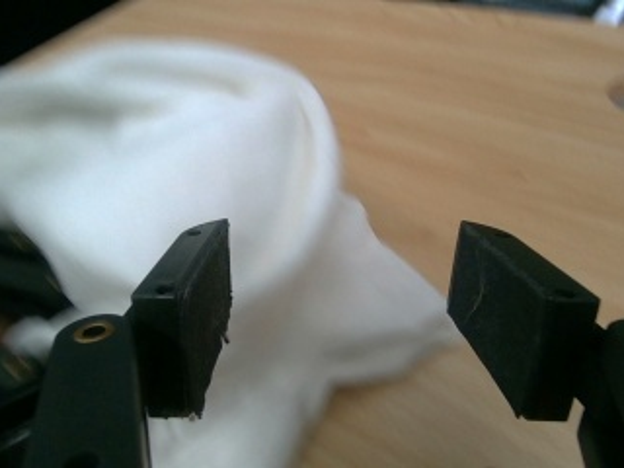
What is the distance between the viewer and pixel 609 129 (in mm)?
251

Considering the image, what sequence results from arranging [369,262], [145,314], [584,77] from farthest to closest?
[584,77], [369,262], [145,314]

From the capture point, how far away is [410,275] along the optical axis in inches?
7.87

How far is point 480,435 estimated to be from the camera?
0.513 ft

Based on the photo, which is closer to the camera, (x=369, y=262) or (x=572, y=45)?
(x=369, y=262)

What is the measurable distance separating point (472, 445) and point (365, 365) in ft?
0.156

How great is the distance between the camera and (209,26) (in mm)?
437

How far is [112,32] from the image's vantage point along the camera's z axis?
47.0 cm

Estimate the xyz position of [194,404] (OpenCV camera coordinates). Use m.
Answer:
(-0.021, 0.030, 0.073)

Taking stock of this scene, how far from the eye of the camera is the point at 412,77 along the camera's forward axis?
0.317 metres

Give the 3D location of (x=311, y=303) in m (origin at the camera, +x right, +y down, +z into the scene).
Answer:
(-0.001, 0.030, 0.186)

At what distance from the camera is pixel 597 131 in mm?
252

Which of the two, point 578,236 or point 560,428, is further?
point 578,236

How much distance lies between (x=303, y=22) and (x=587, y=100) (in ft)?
0.845

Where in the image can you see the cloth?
[180,155]

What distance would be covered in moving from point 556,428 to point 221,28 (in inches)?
16.94

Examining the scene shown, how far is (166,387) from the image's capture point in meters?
0.071
